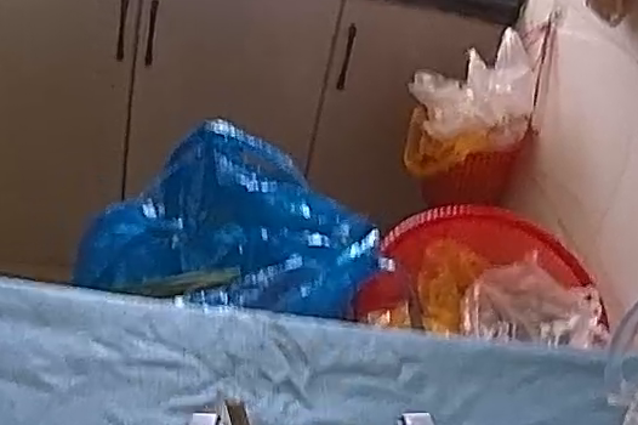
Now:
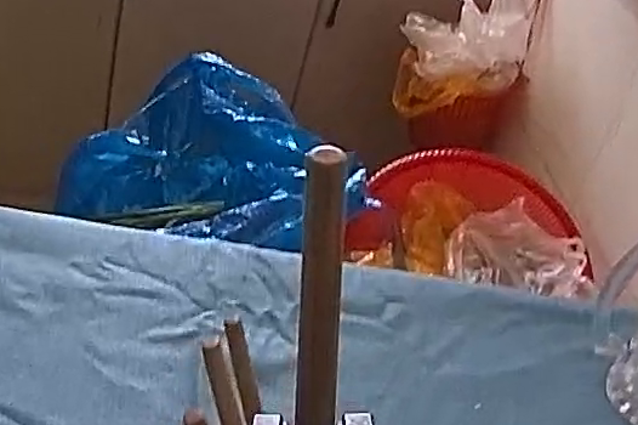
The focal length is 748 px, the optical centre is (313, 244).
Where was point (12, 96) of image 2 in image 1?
[29, 168]
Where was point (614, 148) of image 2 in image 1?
[624, 197]
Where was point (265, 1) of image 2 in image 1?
[274, 67]
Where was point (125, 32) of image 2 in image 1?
[138, 102]
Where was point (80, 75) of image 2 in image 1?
[95, 146]
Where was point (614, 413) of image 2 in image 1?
out of view
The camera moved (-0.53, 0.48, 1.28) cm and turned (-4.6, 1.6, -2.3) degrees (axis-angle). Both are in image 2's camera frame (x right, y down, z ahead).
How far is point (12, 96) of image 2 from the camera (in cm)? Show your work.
Match in image 1: (29, 168)
Lens distortion: too large to triangulate
Depth ≈ 139.1 cm
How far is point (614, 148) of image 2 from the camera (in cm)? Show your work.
Match in image 1: (624, 197)
Lens distortion: too large to triangulate
Depth ≈ 95.4 cm
